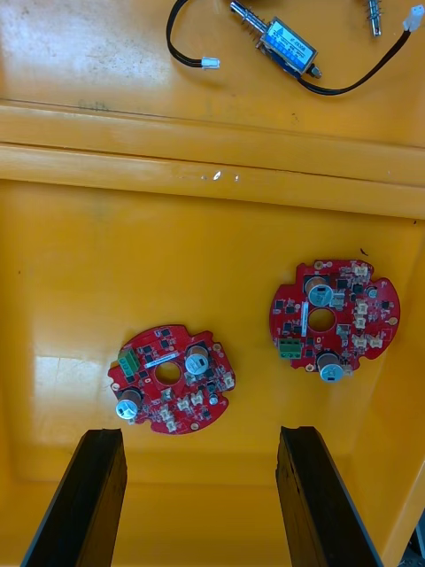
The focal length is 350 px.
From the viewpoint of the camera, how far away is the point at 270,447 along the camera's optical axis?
1.004 ft

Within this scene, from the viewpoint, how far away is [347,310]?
24.5cm

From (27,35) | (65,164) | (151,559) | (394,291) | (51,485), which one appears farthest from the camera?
(51,485)

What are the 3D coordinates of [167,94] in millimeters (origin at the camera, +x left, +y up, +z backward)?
(21, 105, -202)

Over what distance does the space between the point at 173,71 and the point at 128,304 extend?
0.15m

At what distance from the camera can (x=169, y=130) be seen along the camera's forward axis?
149mm

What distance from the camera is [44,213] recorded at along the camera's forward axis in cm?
22.3

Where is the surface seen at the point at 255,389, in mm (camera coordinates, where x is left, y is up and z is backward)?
(-42, -93, -281)

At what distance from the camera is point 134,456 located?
30.3cm

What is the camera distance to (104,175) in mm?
155

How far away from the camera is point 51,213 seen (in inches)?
8.78

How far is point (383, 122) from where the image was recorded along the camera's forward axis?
212 millimetres

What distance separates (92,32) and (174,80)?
50 millimetres

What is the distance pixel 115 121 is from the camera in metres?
0.15

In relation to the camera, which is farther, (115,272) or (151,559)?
(151,559)

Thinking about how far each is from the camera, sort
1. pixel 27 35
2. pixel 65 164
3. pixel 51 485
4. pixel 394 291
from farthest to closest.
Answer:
pixel 51 485 > pixel 394 291 > pixel 27 35 > pixel 65 164

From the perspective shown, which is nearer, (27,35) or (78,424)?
(27,35)

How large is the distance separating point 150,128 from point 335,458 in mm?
316

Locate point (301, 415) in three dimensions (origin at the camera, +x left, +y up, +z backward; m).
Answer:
(-0.083, -0.120, -0.294)

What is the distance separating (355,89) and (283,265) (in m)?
0.12

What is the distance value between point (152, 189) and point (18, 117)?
0.06 meters

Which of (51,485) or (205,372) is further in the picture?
(51,485)
